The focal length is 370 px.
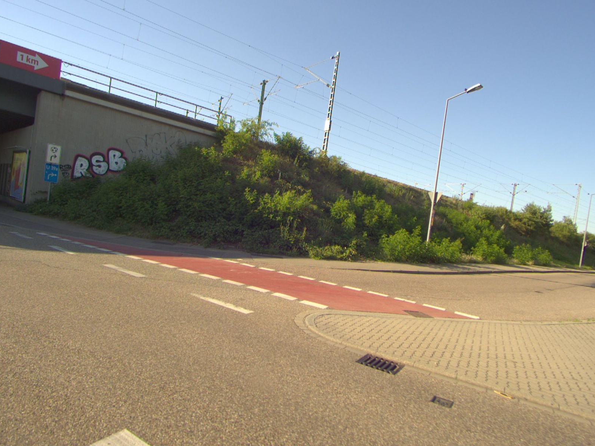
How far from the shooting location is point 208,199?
16.5 m

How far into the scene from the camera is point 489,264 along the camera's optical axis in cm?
2375

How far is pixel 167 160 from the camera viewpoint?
2184cm

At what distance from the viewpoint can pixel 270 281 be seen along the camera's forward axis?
9.12 meters

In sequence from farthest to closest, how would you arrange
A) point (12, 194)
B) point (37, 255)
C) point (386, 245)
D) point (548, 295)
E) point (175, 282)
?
1. point (12, 194)
2. point (386, 245)
3. point (548, 295)
4. point (37, 255)
5. point (175, 282)

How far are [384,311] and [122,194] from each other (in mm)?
13591

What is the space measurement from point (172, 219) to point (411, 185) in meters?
27.4

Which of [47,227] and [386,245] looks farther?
[386,245]

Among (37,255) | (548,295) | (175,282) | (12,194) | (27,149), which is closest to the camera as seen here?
(175,282)

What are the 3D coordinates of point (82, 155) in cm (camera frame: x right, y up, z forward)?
(-1185, 356, 2006)

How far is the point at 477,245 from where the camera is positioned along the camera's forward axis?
29.7 metres

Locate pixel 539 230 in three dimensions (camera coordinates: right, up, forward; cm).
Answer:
(3186, -97, 4910)

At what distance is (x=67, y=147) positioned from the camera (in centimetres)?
1960

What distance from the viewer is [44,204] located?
57.4ft

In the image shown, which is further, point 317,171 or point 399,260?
point 317,171

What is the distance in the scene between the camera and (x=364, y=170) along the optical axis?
99.1 feet

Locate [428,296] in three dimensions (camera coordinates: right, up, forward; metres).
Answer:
(3.61, -1.95, 10.13)

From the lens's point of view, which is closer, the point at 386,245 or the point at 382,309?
the point at 382,309

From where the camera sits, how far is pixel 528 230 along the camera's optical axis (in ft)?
155

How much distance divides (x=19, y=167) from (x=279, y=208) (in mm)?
15582

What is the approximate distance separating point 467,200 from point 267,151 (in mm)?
30476

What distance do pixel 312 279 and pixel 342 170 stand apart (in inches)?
723

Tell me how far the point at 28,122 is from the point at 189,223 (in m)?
14.4
